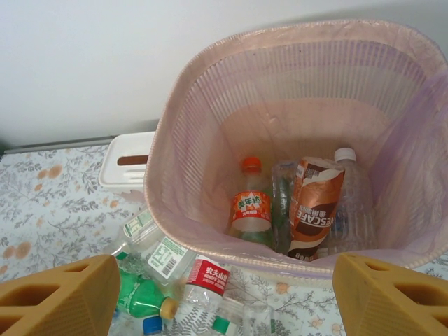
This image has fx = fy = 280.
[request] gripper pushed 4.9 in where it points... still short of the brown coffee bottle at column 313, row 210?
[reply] yes
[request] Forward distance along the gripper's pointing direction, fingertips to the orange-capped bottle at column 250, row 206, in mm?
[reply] Estimated 260 mm.
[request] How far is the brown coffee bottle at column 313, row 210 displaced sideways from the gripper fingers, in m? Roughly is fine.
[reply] About 0.11 m to the right, I think.
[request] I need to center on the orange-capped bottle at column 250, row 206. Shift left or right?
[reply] Hmm, right.
